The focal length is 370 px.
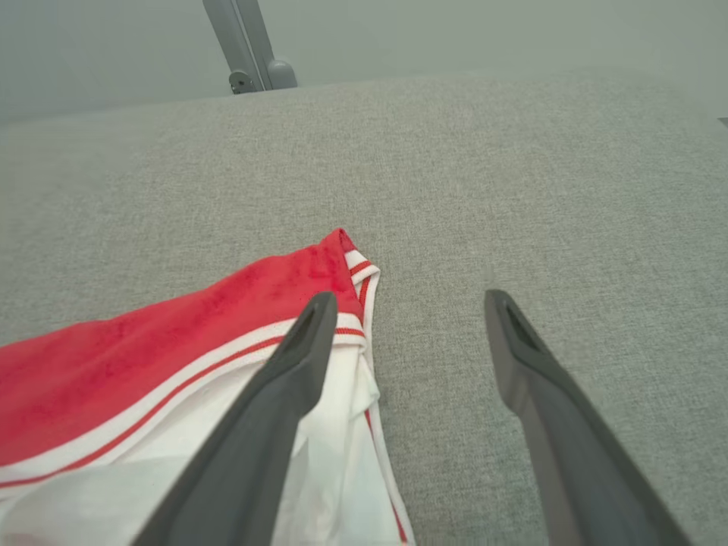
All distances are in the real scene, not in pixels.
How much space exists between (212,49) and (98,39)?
16.0 cm

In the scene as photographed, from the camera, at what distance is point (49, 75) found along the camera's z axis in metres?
0.59

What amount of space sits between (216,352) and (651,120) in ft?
1.10

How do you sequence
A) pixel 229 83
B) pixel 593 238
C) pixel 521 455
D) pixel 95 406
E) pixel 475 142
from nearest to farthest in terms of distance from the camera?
pixel 521 455, pixel 95 406, pixel 593 238, pixel 475 142, pixel 229 83

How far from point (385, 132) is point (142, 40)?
511mm

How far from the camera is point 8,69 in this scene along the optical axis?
583 millimetres

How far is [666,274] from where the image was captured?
0.18 metres

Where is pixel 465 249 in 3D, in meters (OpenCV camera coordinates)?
(0.056, -0.013, 0.201)

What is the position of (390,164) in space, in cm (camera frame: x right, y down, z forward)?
(1.8, -7.2, 24.6)

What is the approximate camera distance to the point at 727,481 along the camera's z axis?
130 millimetres

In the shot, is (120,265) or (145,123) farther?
(145,123)

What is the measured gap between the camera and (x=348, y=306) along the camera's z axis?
177 millimetres

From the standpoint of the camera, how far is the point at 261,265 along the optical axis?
7.84 inches

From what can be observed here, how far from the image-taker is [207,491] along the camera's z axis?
5.8cm

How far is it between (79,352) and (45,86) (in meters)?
0.66

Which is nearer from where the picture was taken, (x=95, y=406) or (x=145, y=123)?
(x=95, y=406)

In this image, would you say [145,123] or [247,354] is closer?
[247,354]

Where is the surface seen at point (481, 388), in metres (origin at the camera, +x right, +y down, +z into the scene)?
(0.051, 0.051, 0.160)

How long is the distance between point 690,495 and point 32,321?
12.23 inches

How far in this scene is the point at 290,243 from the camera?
213 millimetres

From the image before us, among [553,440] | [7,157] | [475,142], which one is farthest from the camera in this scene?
[7,157]

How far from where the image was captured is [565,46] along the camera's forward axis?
0.58 metres

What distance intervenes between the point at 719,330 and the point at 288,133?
287 millimetres
